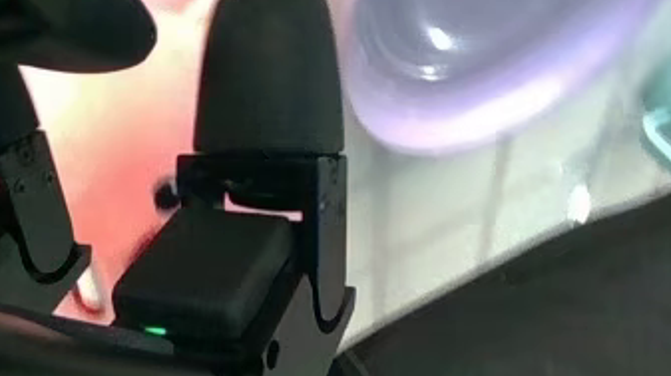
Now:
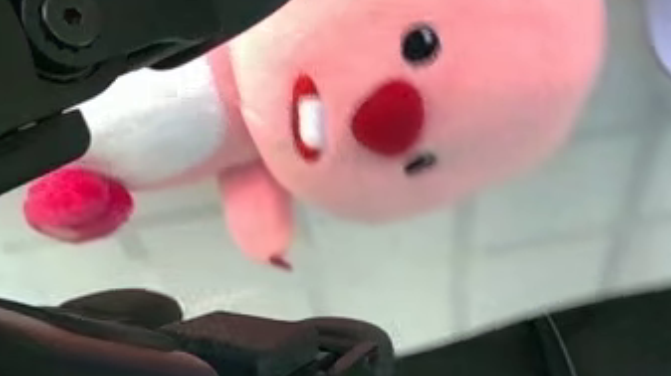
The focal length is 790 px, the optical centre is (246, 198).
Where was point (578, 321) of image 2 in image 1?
[366, 342]
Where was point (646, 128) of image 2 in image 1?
[375, 181]
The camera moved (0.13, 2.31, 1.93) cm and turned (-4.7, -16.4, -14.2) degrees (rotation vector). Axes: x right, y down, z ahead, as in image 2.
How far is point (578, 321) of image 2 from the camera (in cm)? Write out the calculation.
Same point in image 1: (366, 342)
Lens distortion: small
With the camera's turn undone = (366, 342) rotated by (4.7, 16.4, 14.2) degrees = (574, 341)
Disparity in y = 341 - 321 = 20 px
Pixels from centre = 341 - 198 = 143 px
Depth = (focal length · move down - pixels from centre · move ahead) / disparity = (790 · 2.31 - 143 · 1.93) / 20 = (1824.9 - 275.99) / 20 = 1548.91 / 20 = 77.4 cm
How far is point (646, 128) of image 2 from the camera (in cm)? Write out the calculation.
Same point in image 1: (375, 181)
Lens distortion: small
With the camera's turn undone = (375, 181) rotated by (4.7, 16.4, 14.2) degrees = (633, 177)
Disparity in y = 177 - 128 = 49 px
Pixels from centre = 177 - 198 = -21 px
Depth = (focal length · move down - pixels from centre · move ahead) / disparity = (790 · 2.31 - (-21) · 1.93) / 49 = (1824.9 - (-40.53)) / 49 = 1865.43 / 49 = 38.1 cm
